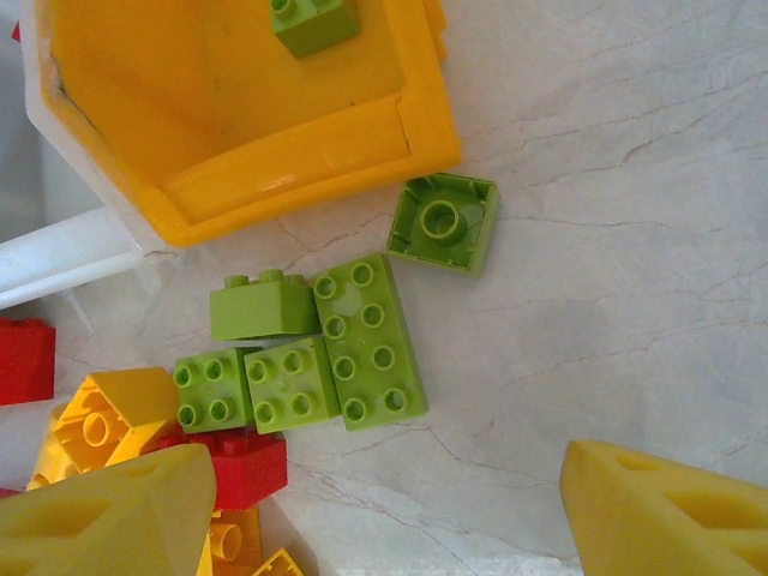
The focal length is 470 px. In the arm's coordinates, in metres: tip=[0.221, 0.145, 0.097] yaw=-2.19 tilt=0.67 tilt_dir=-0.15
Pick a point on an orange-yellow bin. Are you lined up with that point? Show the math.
Orange-yellow bin: at (222, 132)
Where the gripper would land if lowered vertically: (465, 413)
Gap right in the picture ≈ -0.106 m
Gap up in the picture ≈ 0.123 m
Picture right, in the arm's axes = (cos(yaw), sin(yaw)) = (cos(-2.19), sin(-2.19)) = (-0.580, -0.814)
Picture up, in the arm's axes = (-sin(yaw), cos(yaw)) = (0.814, -0.580)
Move = gap right × picture right + gap up × picture up = -0.106 × (-0.580, -0.814) + 0.123 × (0.814, -0.580) = (0.162, 0.015) m
New position = tip + move = (0.221, 0.145) + (0.162, 0.015) = (0.383, 0.160) m
Distance to move = √(0.162² + 0.015²) = 0.163 m
Lined up (within 0.02 m)? 0.163 ≥ 0.02, so no
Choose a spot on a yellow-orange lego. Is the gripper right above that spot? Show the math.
Yellow-orange lego: at (118, 411)
Where the gripper would land if lowered vertically: (465, 413)
Gap right in the picture ≈ -0.123 m
Gap up in the picture ≈ 0.001 m
Picture right, in the arm's axes = (cos(yaw), sin(yaw)) = (cos(-2.19), sin(-2.19)) = (-0.580, -0.814)
Picture up, in the arm's axes = (-sin(yaw), cos(yaw)) = (0.814, -0.580)
Move = gap right × picture right + gap up × picture up = -0.123 × (-0.580, -0.814) + 0.001 × (0.814, -0.580) = (0.072, 0.100) m
New position = tip + move = (0.221, 0.145) + (0.072, 0.100) = (0.293, 0.245) m
Distance to move = √(0.072² + 0.100²) = 0.123 m
Lined up (within 0.02 m)? 0.123 ≥ 0.02, so no
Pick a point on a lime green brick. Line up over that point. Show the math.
Lime green brick: at (375, 369)
Where the gripper would land if lowered vertically: (465, 413)
Gap right in the picture ≈ -0.031 m
Gap up in the picture ≈ 0.016 m
Picture right, in the arm's axes = (cos(yaw), sin(yaw)) = (cos(-2.19), sin(-2.19)) = (-0.580, -0.814)
Picture up, in the arm's axes = (-sin(yaw), cos(yaw)) = (0.814, -0.580)
Move = gap right × picture right + gap up × picture up = -0.031 × (-0.580, -0.814) + 0.016 × (0.814, -0.580) = (0.031, 0.016) m
New position = tip + move = (0.221, 0.145) + (0.031, 0.016) = (0.252, 0.161) m
Distance to move = √(0.031² + 0.016²) = 0.035 m
Lined up before the move (within 0.02 m)? 0.035 ≥ 0.02, so no
